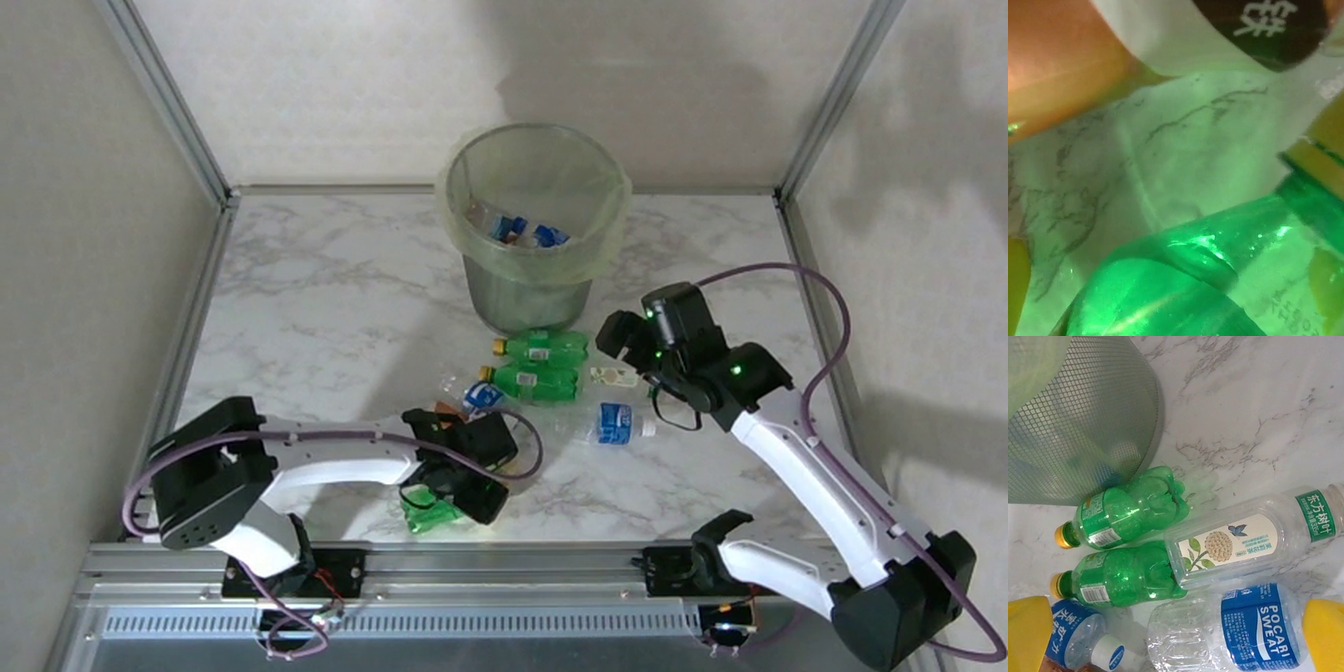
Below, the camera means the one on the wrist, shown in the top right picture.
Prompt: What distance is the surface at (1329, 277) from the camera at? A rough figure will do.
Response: The camera is 86 mm from the surface at (1329, 277).

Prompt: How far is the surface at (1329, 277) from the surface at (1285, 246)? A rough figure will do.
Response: Best guess: 13 mm.

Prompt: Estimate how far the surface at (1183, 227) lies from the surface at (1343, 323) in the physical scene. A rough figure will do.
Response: Approximately 43 mm.

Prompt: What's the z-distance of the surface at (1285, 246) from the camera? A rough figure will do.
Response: Roughly 89 mm.

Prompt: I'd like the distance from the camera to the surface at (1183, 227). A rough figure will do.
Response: That's 88 mm.

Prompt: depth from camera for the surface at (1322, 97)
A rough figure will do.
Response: About 81 mm from the camera.

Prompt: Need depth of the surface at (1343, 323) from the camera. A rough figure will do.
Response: Looks like 80 mm.

